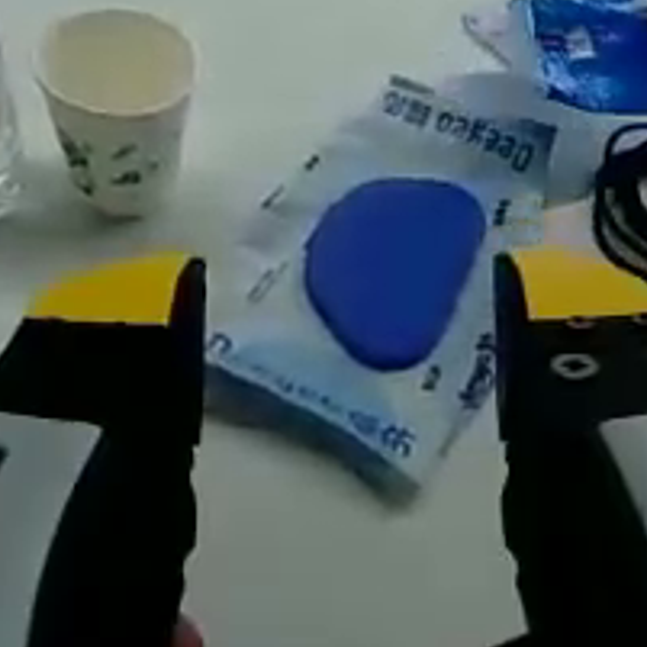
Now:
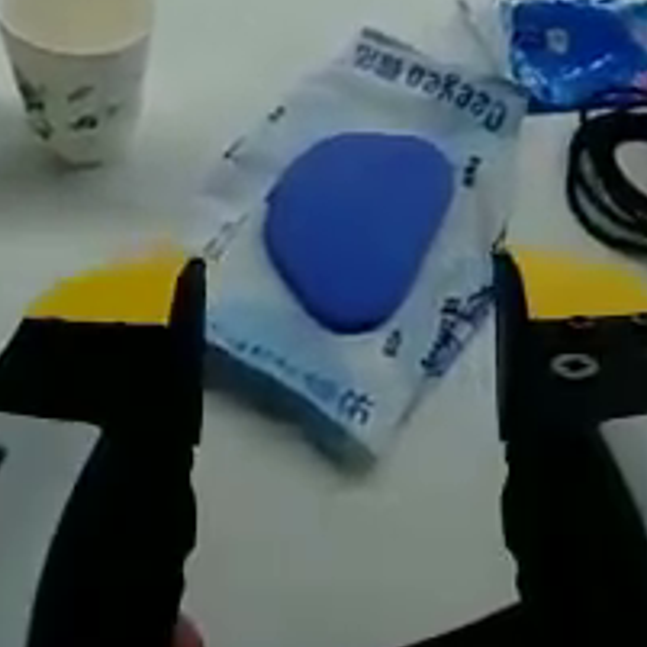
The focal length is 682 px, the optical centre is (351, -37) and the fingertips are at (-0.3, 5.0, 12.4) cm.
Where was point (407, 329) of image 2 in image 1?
[444, 365]
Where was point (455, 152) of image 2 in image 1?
[485, 195]
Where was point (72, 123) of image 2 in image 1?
[115, 180]
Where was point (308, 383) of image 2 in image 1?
[351, 419]
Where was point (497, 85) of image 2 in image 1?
[523, 128]
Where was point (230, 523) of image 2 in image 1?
[269, 548]
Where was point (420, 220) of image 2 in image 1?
[453, 261]
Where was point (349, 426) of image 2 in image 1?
[391, 458]
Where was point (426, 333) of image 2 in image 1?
[463, 368]
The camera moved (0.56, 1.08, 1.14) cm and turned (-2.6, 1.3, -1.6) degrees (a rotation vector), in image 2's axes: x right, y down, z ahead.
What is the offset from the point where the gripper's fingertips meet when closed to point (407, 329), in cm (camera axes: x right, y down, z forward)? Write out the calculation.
In image 1: (444, 365)
Lens distortion: too large to triangulate
Estimated depth ≈ 24.1 cm
Right of the camera ≈ 2.2 cm
Down from the camera ≈ 14.5 cm
Offset = (right, down, depth) - fingertips = (2.2, 14.5, 24.1) - (-0.3, 5.0, 12.4) = (2.5, 9.5, 11.7) cm
Between the fingers? no
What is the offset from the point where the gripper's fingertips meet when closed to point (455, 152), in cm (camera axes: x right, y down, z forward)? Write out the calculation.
In image 1: (485, 195)
Lens distortion: too large to triangulate
Estimated depth ≈ 32.5 cm
Right of the camera ≈ 5.1 cm
Down from the camera ≈ 9.4 cm
Offset = (right, down, depth) - fingertips = (5.1, 9.4, 32.5) - (-0.3, 5.0, 12.4) = (5.4, 4.4, 20.1) cm
Between the fingers? no
